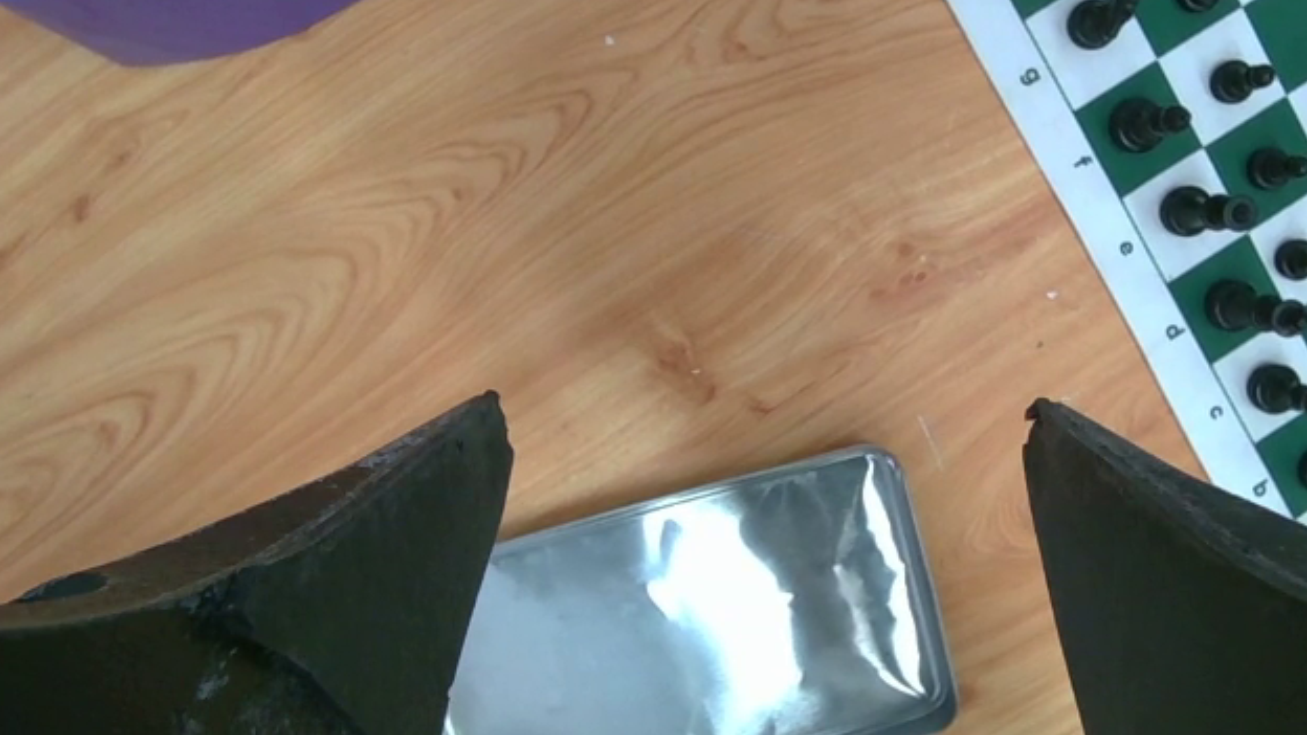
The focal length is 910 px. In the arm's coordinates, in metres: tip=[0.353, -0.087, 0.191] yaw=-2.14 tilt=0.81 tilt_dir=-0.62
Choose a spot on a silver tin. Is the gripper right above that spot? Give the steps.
Silver tin: at (709, 618)
Going straight down, the gripper lands at: (739, 318)
Error right in the picture ≈ -0.010 m
Error up in the picture ≈ -0.113 m
Picture right, in the arm's axes = (cos(yaw), sin(yaw)) = (cos(-2.14), sin(-2.14)) = (-0.539, -0.842)
Picture up, in the arm's axes = (-sin(yaw), cos(yaw)) = (0.842, -0.539)
Move = error right * picture right + error up * picture up = -0.010 * (-0.539, -0.842) + (-0.113) * (0.842, -0.539) = (-0.090, 0.069) m
Goal = tip + move = (0.353, -0.087) + (-0.090, 0.069) = (0.263, -0.018) m
Distance to move = sqrt((-0.090)^2 + 0.069^2) = 0.113 m
Lined up (within 0.02 m)? 0.113 >= 0.02, so no
